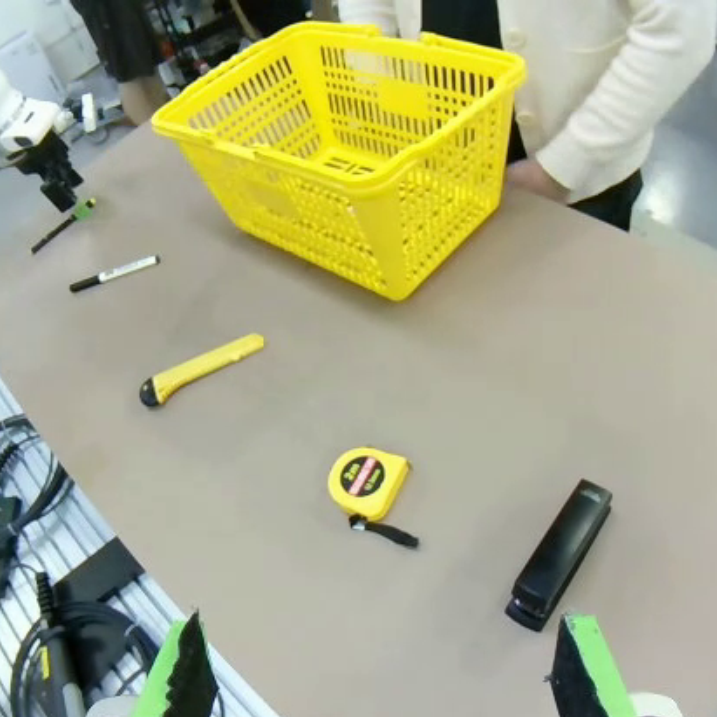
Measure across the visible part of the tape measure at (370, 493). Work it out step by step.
Physical span ≈ 7.2 cm
Edges: (365, 449), (375, 532)
Apparent span = √((375 − 365)² + (532 − 449)²) = 84 px
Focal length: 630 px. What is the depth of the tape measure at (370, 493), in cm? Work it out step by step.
Depth = focal length × physical span / apparent span = 630 × 7.2 / 84 = 54.0 cm
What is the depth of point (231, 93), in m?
0.70
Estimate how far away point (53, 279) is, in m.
0.82
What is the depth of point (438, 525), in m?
0.52
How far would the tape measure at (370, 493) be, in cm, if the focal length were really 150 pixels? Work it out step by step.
Depth = focal length × physical span / apparent span = 150 × 7.2 / 84 = 12.9 cm
